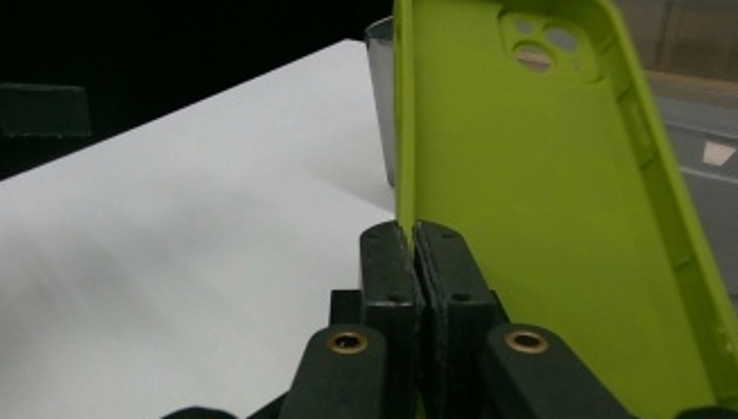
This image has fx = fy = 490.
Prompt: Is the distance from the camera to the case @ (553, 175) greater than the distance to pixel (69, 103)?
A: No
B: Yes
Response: A

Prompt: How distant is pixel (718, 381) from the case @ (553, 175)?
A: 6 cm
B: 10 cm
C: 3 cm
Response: A

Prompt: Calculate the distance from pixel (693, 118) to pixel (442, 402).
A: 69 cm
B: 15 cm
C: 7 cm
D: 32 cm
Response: B

